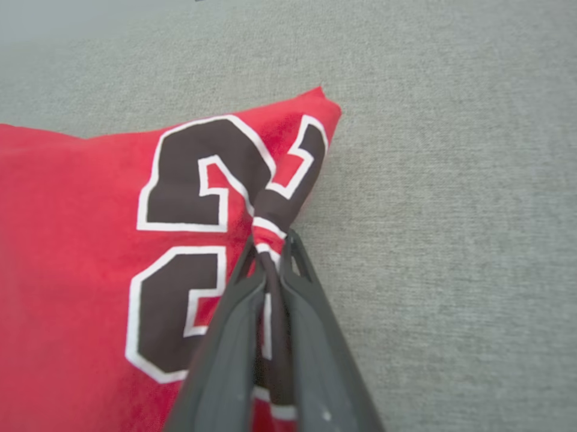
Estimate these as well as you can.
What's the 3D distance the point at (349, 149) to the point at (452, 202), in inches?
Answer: 2.0
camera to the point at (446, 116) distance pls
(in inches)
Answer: 6.1
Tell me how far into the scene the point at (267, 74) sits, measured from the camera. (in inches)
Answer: 7.4
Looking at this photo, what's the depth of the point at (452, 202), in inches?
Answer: 5.2
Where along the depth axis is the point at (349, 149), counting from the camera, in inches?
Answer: 6.0
